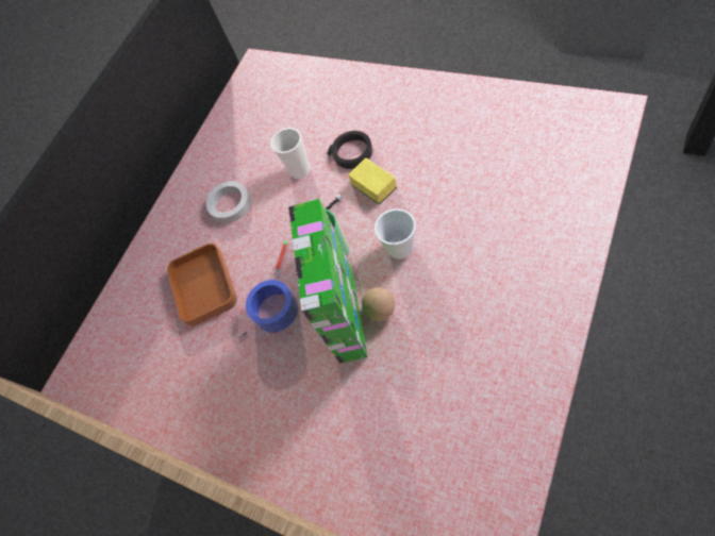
Q1. Let me check the distance from the sponge at (372, 181) to the cup at (396, 231).
a) 0.4 ft
b) 1.2 ft
c) 0.3 ft
d) 0.7 ft
A1. a

Q2. How far back from the lens is point (304, 170)?
a) 4.3 ft
b) 2.5 ft
A2. a

Q3. How far does the cup at (396, 231) lie from the point of view of this shot?
a) 3.9 ft
b) 8.5 ft
A3. a

Q4. At what distance from the camera does the sponge at (372, 181) appear?
a) 2.6 ft
b) 1.6 ft
c) 4.1 ft
d) 1.0 ft
A4. c

Q5. So how far away from us is point (232, 301) in this picture?
a) 8.6 ft
b) 3.9 ft
A5. b

